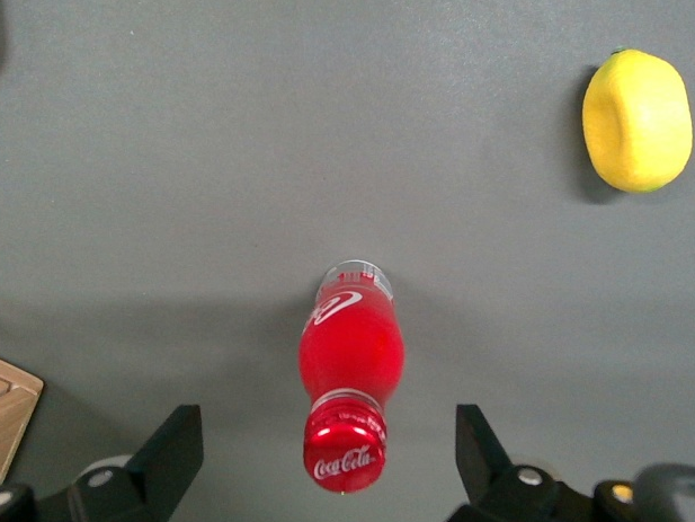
- the spot at x=455, y=148 depth (inches): 11.6
- lens-to-spot at x=562, y=28 distance (inches): 11.0
- estimated depth of the spot at x=643, y=454 (inches): 13.4
- depth of the coke bottle at x=349, y=377 (inches): 6.5
- 3D dist the spot at x=491, y=176 to the coke bottle at x=349, y=377 (inches): 7.7
- distance camera to the spot at x=70, y=47 (inches): 11.3
